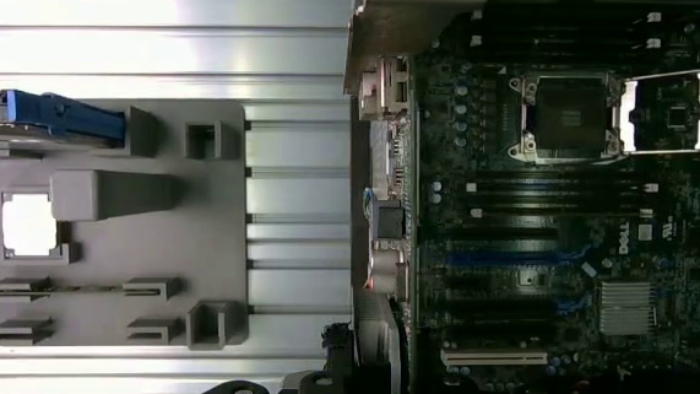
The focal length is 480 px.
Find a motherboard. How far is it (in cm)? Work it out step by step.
Location: (562, 142)
Edge pixels: (566, 7), (566, 374)
Apparent span = 374 − 7 = 367 px
Physical span ≈ 30.4 cm
Depth = focal length × physical span / apparent span = 480 × 30.4 / 367 = 39.8 cm
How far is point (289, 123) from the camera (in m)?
0.410
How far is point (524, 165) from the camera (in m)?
0.397
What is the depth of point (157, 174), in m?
0.379
